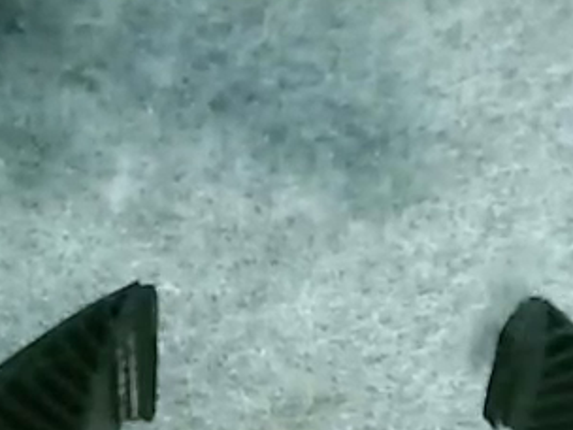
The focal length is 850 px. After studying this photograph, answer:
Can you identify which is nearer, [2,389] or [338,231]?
[2,389]

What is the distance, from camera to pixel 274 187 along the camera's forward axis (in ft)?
0.440

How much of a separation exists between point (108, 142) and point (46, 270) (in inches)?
1.09

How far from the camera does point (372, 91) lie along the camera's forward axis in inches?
4.94

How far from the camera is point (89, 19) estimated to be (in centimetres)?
11.7

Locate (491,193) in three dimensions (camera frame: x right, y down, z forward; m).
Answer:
(0.032, -0.004, 0.136)

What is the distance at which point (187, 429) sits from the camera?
0.531ft

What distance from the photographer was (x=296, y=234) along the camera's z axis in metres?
0.139

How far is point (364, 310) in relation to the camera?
0.148m

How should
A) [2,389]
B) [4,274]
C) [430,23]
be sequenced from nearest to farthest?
1. [2,389]
2. [430,23]
3. [4,274]

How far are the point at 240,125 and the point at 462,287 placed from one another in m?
0.048

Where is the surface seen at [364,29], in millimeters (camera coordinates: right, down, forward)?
(11, -26, 120)

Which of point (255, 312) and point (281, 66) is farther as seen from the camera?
point (255, 312)

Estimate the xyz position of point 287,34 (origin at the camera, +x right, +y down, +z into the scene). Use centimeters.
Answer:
(0.0, -2.6, 12.0)

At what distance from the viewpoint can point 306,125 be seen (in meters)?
0.128

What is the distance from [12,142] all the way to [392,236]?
62 millimetres

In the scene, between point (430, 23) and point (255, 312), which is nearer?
point (430, 23)

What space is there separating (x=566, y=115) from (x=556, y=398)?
45 mm

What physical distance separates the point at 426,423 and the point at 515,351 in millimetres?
51

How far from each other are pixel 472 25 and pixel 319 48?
0.070ft

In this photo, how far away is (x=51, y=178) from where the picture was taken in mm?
132

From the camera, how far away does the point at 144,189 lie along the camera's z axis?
5.25 inches

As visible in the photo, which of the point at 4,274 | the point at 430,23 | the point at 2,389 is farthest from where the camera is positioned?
the point at 4,274
